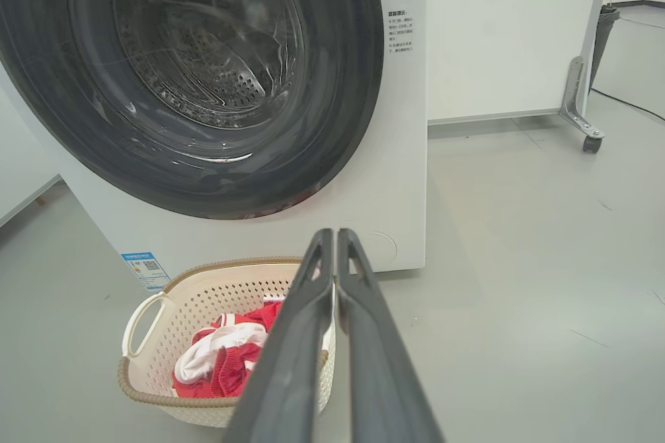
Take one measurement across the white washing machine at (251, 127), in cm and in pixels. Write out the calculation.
True span ≈ 60.9 cm
Edges: (30, 127), (426, 127)
Span in the image = 426 − 30 = 396 px
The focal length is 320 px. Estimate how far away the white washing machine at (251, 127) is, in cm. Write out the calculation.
Depth = focal length × true span ÷ span in the image = 320 × 60.9 ÷ 396 = 49.2 cm
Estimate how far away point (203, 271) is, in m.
0.568
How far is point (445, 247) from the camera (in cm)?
74.4
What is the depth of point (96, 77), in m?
0.448
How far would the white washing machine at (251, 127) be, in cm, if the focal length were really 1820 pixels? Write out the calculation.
Depth = focal length × true span ÷ span in the image = 1820 × 60.9 ÷ 396 = 279.9 cm
